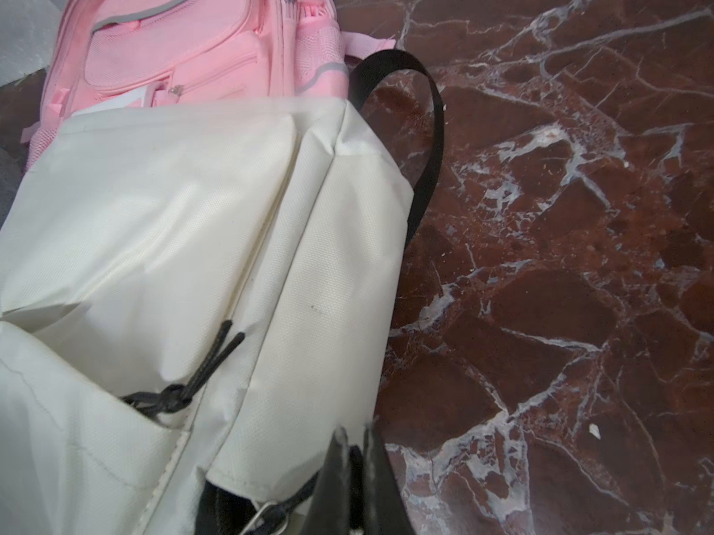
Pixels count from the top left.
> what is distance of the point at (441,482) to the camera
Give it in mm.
196 millimeters
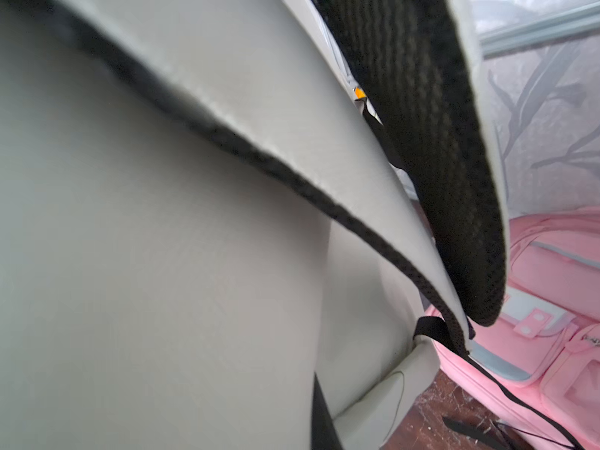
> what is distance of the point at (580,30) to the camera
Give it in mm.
378 millimeters
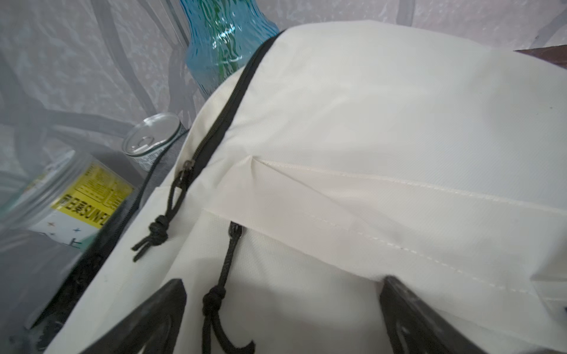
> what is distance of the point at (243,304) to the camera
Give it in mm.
100 millimeters
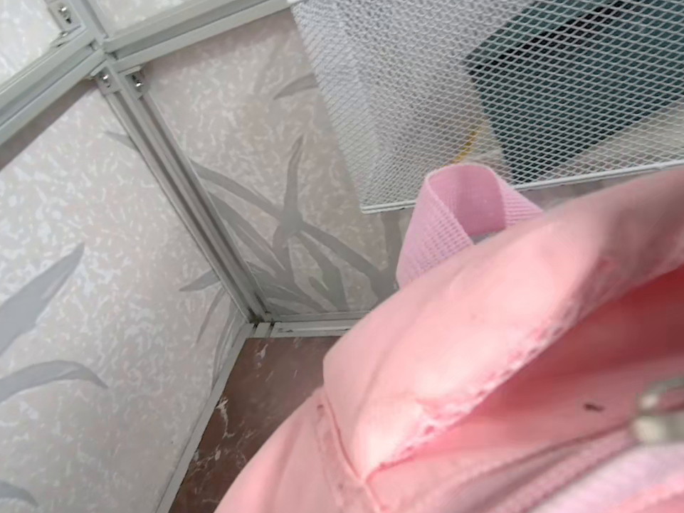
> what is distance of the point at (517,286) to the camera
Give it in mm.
83 millimeters
